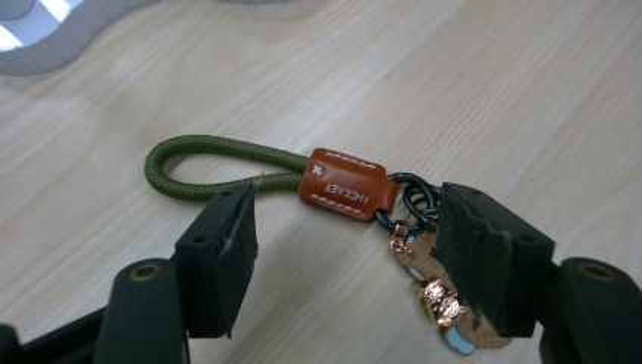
Tell me the distance from the viewpoint to the brown tag. [millimetres] Answer: roughly 130 millimeters
The brown tag length, in millimetres? Answer: roughly 38 millimeters
What's the minimum gripper opening that fits around the brown tag, in millimetres? Answer: roughly 24 millimeters
what is distance of the little gold charm to the camera
[millimetres] Answer: roughly 125 millimeters
How far into the scene is the key strap, counting from the camera, in millimetres? Answer: roughly 142 millimeters
